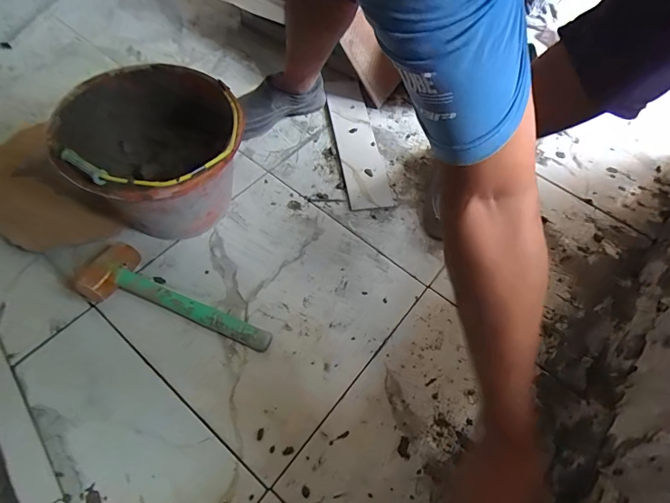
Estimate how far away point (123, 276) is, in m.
0.58
